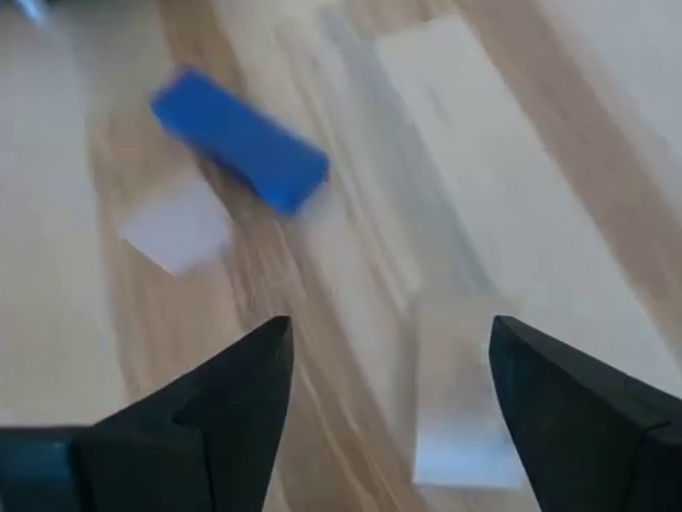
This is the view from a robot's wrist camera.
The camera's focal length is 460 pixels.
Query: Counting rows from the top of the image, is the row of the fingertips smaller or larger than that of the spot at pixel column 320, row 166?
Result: larger
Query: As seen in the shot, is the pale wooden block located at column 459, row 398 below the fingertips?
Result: yes
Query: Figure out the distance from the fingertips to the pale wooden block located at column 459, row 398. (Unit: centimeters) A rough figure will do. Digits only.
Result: 7
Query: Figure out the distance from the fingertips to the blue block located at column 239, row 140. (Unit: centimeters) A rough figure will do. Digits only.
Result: 12
